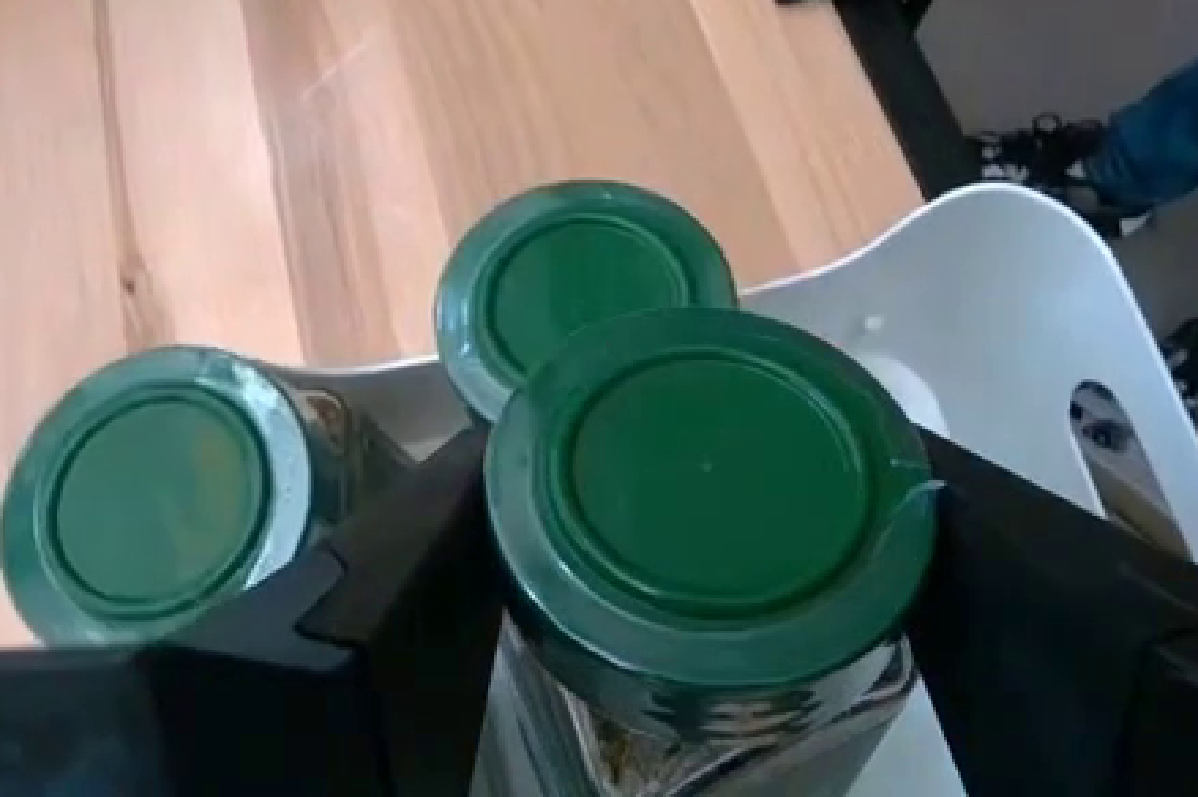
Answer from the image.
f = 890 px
- depth of the lid at x=585, y=252 (cm): 12.4
- true width of the green-lidded jar at x=708, y=462 (cm): 4.1
- viewer distance to the green-lidded jar at x=708, y=462 (cm): 8.6
